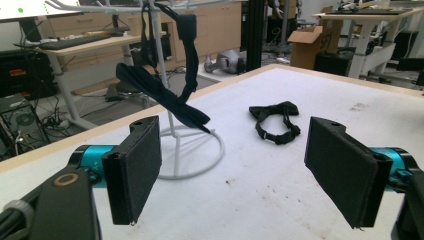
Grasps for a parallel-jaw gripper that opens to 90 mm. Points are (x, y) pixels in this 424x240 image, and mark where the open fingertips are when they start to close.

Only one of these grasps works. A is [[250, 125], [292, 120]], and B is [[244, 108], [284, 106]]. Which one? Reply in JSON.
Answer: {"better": "A", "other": "finger_hits_object"}

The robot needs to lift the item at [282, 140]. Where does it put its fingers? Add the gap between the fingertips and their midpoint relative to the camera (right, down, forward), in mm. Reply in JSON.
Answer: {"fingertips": [[249, 123], [294, 121]], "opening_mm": 85, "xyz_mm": [112, 5, 406]}

